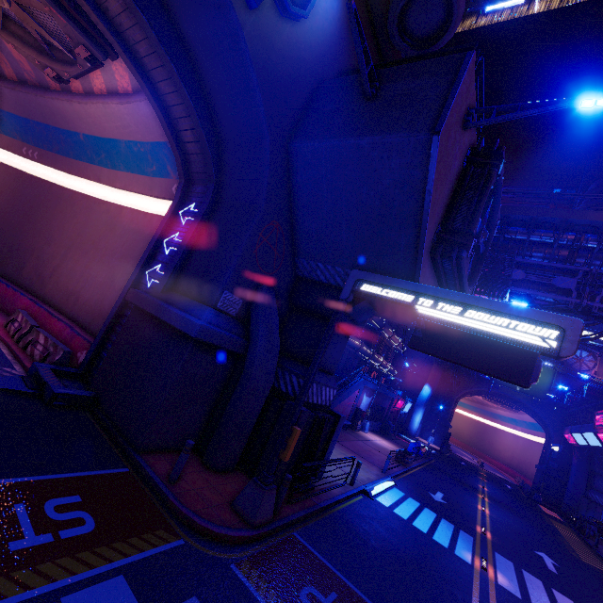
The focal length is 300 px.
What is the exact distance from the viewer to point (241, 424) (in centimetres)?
955

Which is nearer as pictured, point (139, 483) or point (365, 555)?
point (139, 483)

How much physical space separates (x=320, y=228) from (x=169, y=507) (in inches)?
362

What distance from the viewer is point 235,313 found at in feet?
34.4

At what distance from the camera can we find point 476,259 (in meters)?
12.4

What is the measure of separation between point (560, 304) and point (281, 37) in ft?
69.9

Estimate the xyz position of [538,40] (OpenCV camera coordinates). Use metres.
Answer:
(42.51, -46.91, 54.09)

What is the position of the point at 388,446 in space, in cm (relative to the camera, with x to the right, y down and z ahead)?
(808, 1340, 2794)

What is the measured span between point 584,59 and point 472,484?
69791 millimetres

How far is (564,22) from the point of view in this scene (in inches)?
2076

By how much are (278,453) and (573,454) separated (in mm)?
49808

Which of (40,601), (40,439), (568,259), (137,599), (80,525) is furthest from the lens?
(568,259)

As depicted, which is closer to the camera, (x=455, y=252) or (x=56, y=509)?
(x=56, y=509)

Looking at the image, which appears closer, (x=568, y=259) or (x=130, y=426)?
(x=130, y=426)

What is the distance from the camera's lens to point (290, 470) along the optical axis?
1062cm

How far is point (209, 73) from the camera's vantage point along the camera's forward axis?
31.6 ft

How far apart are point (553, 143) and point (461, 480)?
74.3m

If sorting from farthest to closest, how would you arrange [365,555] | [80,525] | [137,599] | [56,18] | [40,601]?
[56,18] > [365,555] > [80,525] > [137,599] > [40,601]

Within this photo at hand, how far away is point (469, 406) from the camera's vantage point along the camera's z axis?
75250 mm

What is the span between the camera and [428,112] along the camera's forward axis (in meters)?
7.91

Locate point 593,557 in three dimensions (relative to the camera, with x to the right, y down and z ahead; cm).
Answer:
(2107, 1848, 2178)

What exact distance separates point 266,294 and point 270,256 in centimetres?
141

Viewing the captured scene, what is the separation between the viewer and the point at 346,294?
29.0 ft
